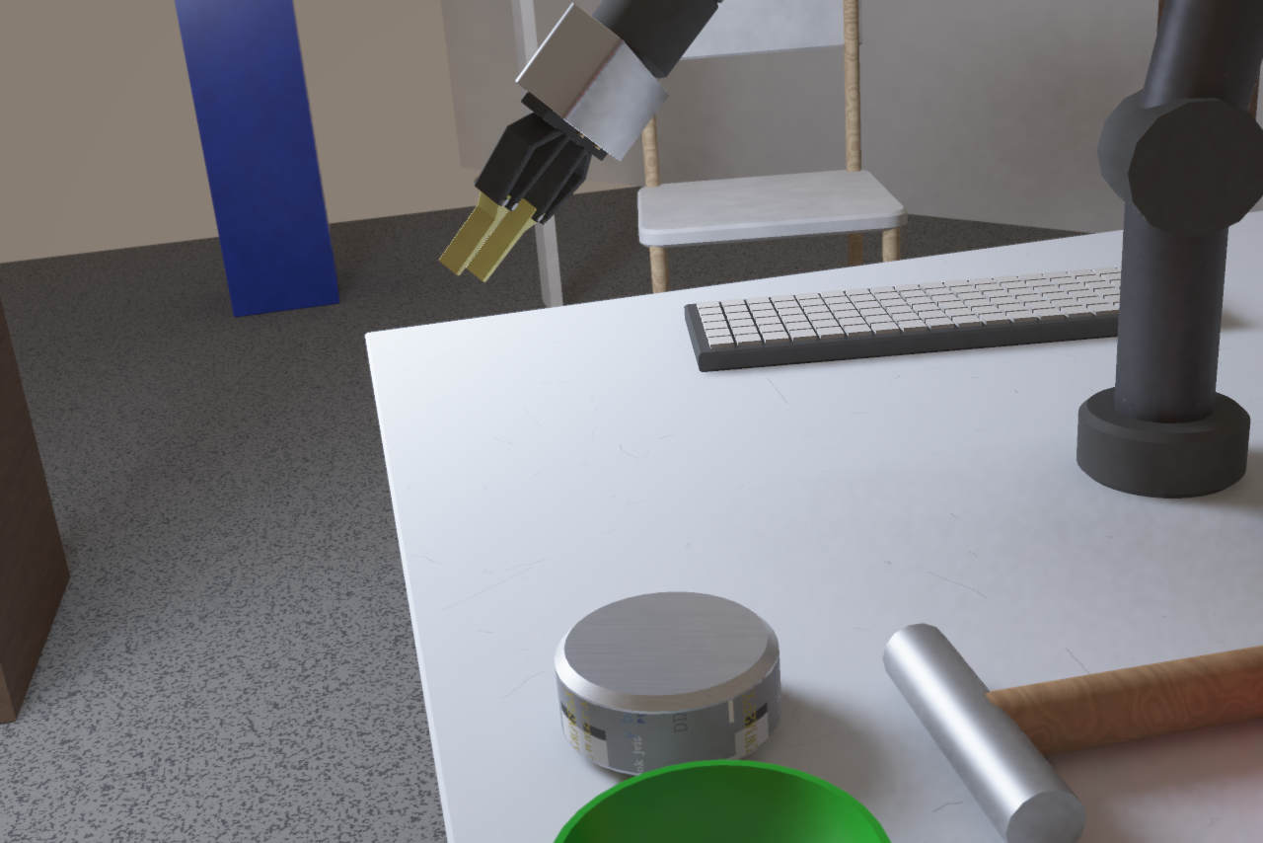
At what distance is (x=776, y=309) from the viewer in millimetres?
986

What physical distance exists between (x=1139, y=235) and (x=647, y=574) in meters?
0.289

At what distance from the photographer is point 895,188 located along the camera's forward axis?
423.8 cm

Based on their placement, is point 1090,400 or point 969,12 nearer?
point 1090,400

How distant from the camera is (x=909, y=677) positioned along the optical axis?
0.491 metres

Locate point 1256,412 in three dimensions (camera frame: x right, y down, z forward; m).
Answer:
(0.359, -0.005, 0.760)

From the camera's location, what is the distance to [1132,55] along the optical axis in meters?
3.573

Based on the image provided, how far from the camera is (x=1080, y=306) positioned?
922mm

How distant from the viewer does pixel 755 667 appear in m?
0.477

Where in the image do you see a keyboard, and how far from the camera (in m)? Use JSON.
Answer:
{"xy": [905, 319], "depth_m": 0.926}

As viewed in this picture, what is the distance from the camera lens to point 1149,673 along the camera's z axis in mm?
469

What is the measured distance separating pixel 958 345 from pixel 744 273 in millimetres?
2797

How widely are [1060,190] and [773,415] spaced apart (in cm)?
330.3

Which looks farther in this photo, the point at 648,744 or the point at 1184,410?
the point at 1184,410

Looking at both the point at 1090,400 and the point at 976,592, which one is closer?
the point at 976,592

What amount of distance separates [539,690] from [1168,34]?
0.412 metres

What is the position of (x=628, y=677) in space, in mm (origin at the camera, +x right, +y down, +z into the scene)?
(-1, 92, 476)

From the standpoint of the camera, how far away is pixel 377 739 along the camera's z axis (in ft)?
5.395
